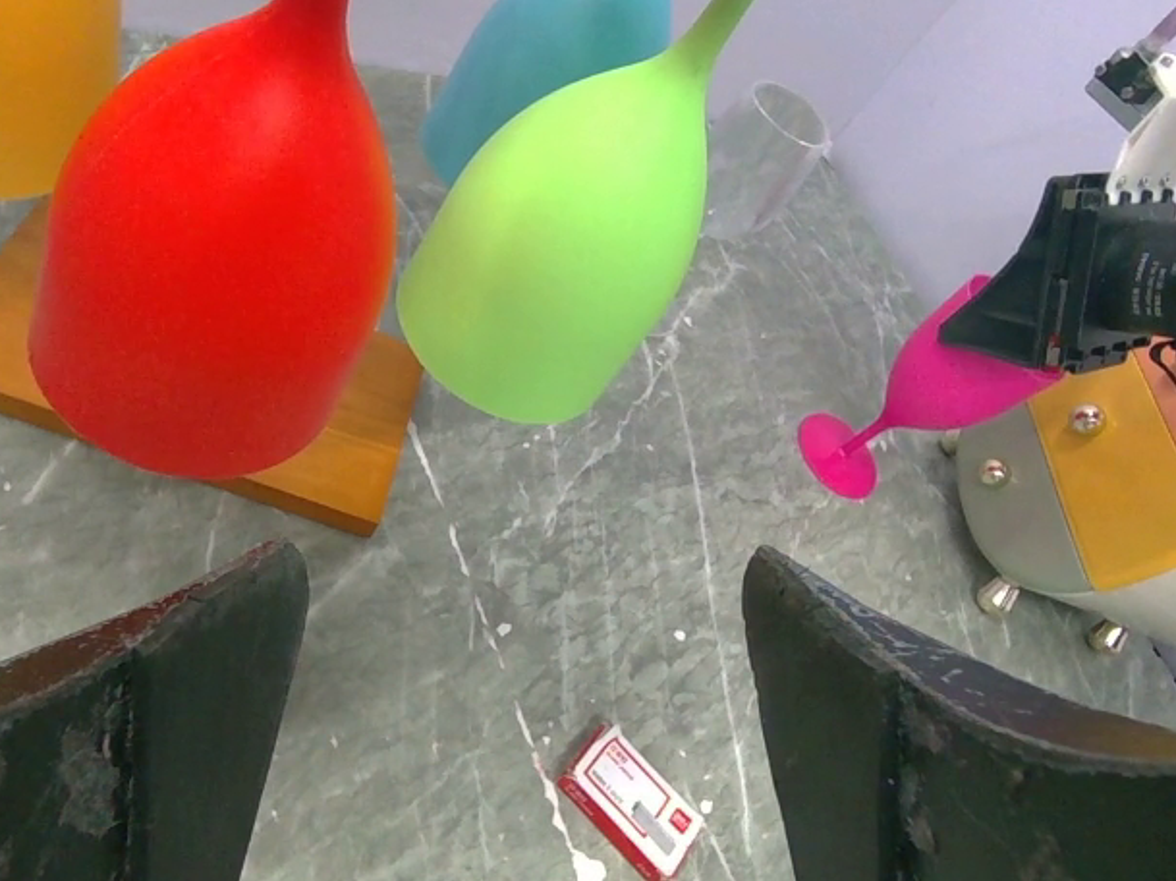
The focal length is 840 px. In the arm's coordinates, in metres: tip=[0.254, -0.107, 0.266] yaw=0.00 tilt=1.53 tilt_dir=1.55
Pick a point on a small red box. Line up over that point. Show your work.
Small red box: pixel (611, 783)
Spot straight below the gripper: (259, 839)
Offset right in the image: about 0.156 m
Offset up in the image: about 0.040 m
Image right, in the arm's axes = (cos(yaw), sin(yaw)) = (cos(0.00), sin(0.00)) = (1.000, 0.000)
Image up, in the arm's axes = (-sin(yaw), cos(yaw)) = (0.000, 1.000)
Move = offset right * image right + offset up * image up = 0.156 * (1.000, 0.000) + 0.040 * (0.000, 1.000) = (0.156, 0.040) m
Target = tip + move = (0.254, -0.107) + (0.156, 0.040) = (0.410, -0.067) m
Length of the move = sqrt(0.156^2 + 0.040^2) = 0.161 m
Lined up to begin with (within 0.02 m)? 0.161 >= 0.02, so no
